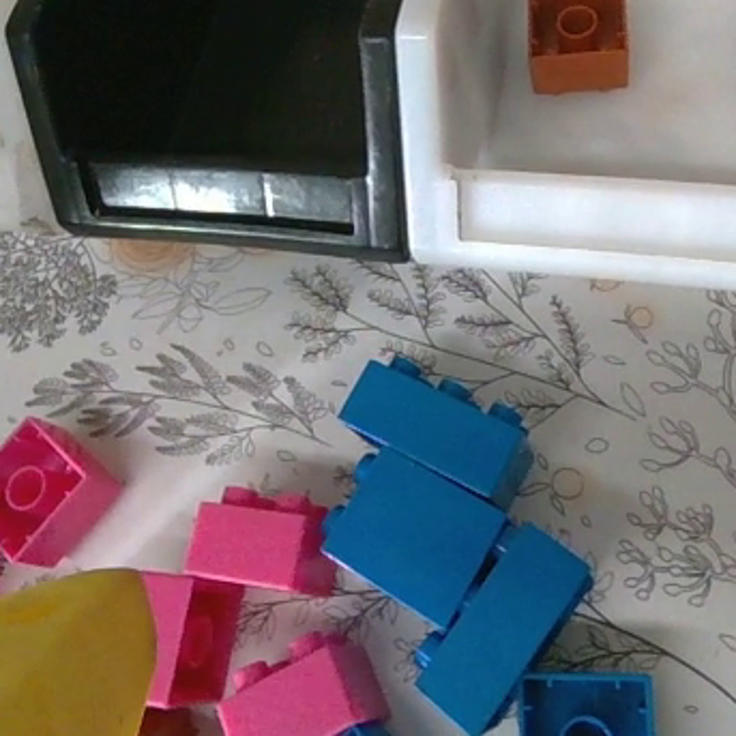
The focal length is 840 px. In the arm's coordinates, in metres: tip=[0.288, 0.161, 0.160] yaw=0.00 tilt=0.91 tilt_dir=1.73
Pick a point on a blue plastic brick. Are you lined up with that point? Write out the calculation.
Blue plastic brick: pixel (586, 724)
Going straight down, the gripper lands at: (576, 656)
Error right in the picture ≈ 0.002 m
Error up in the picture ≈ -0.015 m
Picture right, in the arm's axes = (cos(yaw), sin(yaw)) = (cos(0.00), sin(0.00)) = (1.000, 0.000)
Picture up, in the arm's axes = (-sin(yaw), cos(yaw)) = (0.000, 1.000)
Move = error right * picture right + error up * picture up = 0.002 * (1.000, 0.000) + (-0.015) * (0.000, 1.000) = (0.002, -0.015) m
Target = tip + move = (0.288, 0.161) + (0.002, -0.015) = (0.290, 0.146) m
Length of the move = sqrt(0.002^2 + (-0.015)^2) = 0.015 m
Lined up (within 0.02 m)? 0.015 < 0.02, so yes
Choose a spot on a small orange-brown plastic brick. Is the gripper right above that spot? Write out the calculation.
Small orange-brown plastic brick: pixel (576, 20)
Going straight down, the gripper lands at: (576, 656)
Error right in the picture ≈ 0.018 m
Error up in the picture ≈ 0.192 m
Picture right, in the arm's axes = (cos(yaw), sin(yaw)) = (cos(0.00), sin(0.00)) = (1.000, 0.000)
Picture up, in the arm's axes = (-sin(yaw), cos(yaw)) = (0.000, 1.000)
Move = error right * picture right + error up * picture up = 0.018 * (1.000, 0.000) + 0.192 * (0.000, 1.000) = (0.018, 0.192) m
Target = tip + move = (0.288, 0.161) + (0.018, 0.192) = (0.306, 0.353) m
Length of the move = sqrt(0.018^2 + 0.192^2) = 0.193 m
Lined up (within 0.02 m)? 0.193 >= 0.02, so no
